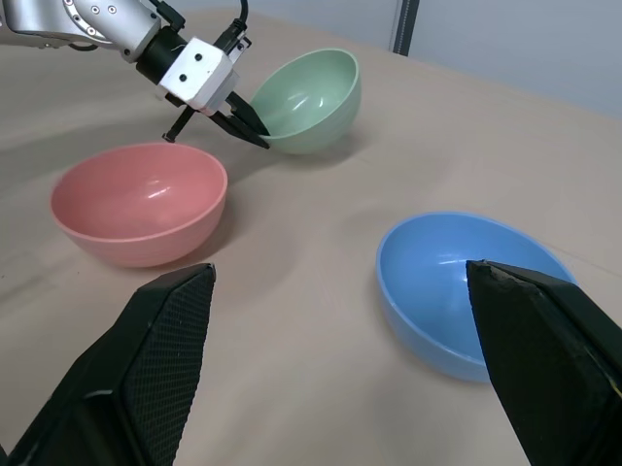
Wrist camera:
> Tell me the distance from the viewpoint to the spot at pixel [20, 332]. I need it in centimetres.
25.4 cm.
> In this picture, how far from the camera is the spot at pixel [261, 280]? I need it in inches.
11.7 in.
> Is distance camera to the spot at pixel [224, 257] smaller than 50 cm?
Yes.
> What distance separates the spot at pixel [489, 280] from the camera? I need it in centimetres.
8.9 cm.
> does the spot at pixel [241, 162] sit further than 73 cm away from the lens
No.
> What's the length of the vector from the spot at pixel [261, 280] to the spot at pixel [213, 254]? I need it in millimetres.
48 mm.
